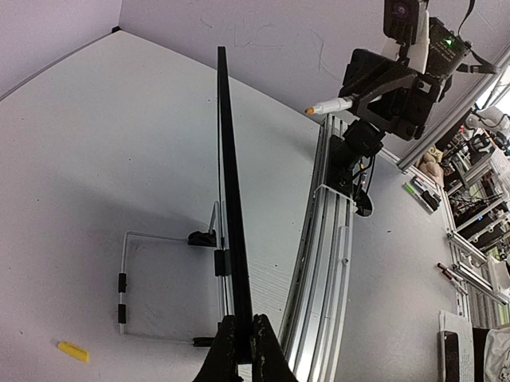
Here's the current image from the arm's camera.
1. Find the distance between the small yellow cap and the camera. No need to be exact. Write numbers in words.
twenty-five centimetres
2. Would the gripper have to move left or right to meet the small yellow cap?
left
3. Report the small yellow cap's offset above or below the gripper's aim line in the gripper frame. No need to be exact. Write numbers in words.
down: twenty-one centimetres
